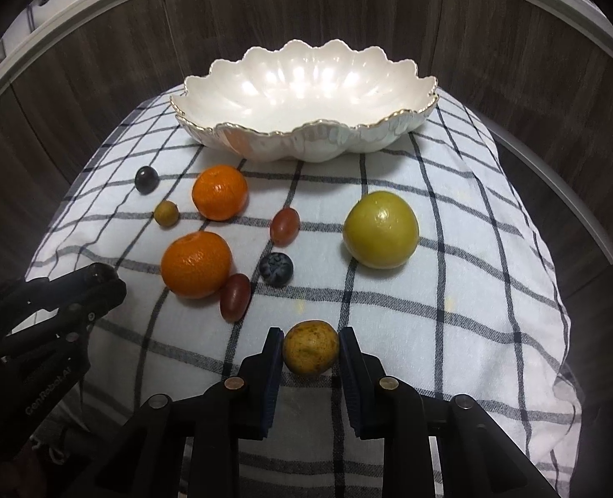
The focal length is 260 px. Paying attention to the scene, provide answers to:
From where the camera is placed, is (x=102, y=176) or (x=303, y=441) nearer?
(x=303, y=441)

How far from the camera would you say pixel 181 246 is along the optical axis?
14.1 centimetres

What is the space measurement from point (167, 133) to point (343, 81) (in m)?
0.249

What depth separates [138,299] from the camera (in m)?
0.158

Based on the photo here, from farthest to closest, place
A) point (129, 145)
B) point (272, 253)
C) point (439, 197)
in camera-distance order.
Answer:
point (129, 145), point (439, 197), point (272, 253)

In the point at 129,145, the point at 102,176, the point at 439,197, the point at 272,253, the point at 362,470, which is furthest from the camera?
the point at 129,145

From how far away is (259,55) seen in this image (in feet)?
0.961

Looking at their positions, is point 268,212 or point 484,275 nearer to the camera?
point 484,275

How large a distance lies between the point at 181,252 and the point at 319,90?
0.970ft

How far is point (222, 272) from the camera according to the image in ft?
0.472

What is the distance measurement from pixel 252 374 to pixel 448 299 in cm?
13.1

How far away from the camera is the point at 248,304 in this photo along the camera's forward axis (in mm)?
155

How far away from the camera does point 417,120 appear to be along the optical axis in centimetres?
18.6

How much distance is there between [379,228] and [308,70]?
30.8cm

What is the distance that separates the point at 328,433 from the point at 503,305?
14.3 centimetres

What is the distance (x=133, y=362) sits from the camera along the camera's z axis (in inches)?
5.16

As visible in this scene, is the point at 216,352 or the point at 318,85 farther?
the point at 318,85

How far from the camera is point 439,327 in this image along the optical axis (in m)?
0.138

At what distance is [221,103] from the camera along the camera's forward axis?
0.275 meters

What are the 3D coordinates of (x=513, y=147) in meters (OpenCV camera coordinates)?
(0.423, -0.220, 0.370)

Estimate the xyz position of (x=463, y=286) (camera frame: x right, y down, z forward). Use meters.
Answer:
(0.107, 0.024, 0.151)

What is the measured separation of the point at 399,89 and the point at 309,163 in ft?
0.532

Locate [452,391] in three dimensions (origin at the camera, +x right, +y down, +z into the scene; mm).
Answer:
(85, 82, 114)
